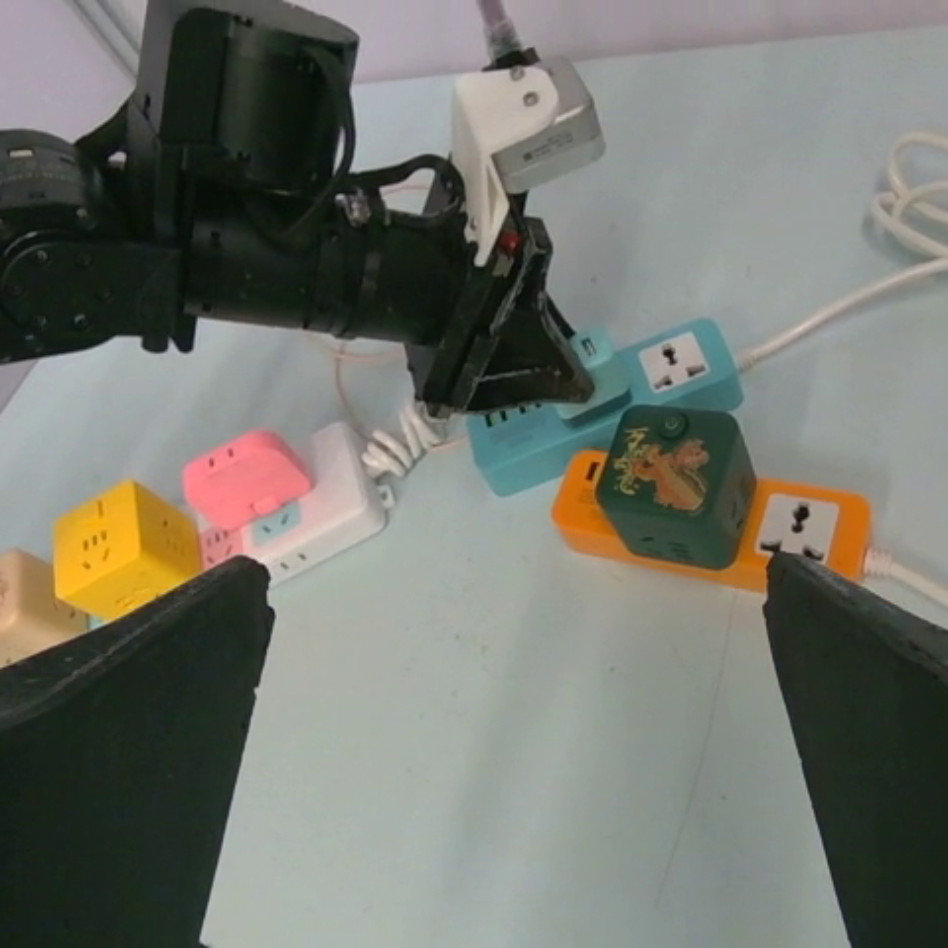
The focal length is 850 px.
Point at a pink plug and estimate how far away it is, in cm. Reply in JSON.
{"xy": [247, 478], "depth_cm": 50.4}
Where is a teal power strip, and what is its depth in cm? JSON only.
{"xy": [670, 370], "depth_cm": 48.6}
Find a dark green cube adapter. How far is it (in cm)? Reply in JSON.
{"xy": [676, 482], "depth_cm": 37.3}
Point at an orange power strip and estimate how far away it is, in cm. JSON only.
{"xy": [846, 534], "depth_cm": 39.9}
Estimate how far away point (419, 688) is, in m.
0.47
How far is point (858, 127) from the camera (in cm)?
57.5
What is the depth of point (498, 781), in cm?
42.7
